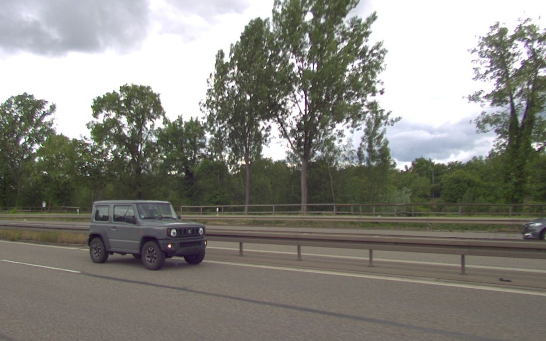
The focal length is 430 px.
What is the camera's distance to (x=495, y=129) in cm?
3261

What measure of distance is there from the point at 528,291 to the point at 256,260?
6083 mm

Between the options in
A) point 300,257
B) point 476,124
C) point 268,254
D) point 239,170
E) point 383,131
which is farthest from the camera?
point 239,170

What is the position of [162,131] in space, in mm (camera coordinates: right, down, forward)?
(-11247, -3841, 43379)

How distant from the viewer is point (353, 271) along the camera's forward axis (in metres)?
9.52

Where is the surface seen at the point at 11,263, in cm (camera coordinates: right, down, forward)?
(-672, 230, 1037)

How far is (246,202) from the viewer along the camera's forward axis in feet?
135

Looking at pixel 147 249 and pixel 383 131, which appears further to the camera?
pixel 383 131

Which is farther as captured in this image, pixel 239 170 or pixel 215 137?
pixel 239 170

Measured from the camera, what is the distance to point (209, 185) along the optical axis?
50.5 meters

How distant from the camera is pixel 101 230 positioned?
35.9 feet

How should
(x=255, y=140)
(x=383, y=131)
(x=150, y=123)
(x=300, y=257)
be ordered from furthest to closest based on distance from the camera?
1. (x=150, y=123)
2. (x=255, y=140)
3. (x=383, y=131)
4. (x=300, y=257)

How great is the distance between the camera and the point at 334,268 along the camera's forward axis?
9745 millimetres

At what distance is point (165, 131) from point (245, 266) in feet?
117

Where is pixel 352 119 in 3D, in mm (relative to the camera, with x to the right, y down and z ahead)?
(6582, -4126, 37846)

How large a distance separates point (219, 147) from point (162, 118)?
473 inches

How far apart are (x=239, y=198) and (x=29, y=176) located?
127 feet

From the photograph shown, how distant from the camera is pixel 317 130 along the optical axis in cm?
3582

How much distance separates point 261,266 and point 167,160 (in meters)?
33.7

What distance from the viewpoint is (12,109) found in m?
62.3

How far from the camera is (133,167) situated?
4937 cm

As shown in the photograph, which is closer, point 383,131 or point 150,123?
point 383,131

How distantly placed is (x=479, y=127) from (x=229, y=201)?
2233 centimetres
